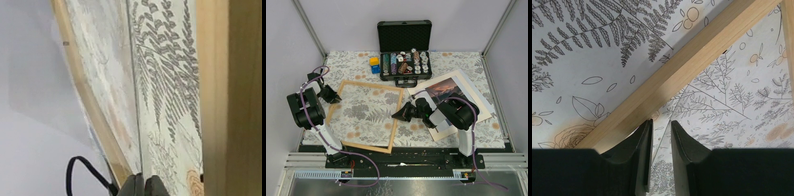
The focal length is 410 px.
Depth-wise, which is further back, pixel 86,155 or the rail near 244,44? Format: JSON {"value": "pixel 86,155"}
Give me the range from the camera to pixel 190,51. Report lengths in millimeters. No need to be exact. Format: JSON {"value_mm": 147}
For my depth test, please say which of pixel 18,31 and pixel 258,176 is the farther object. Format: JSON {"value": "pixel 18,31"}
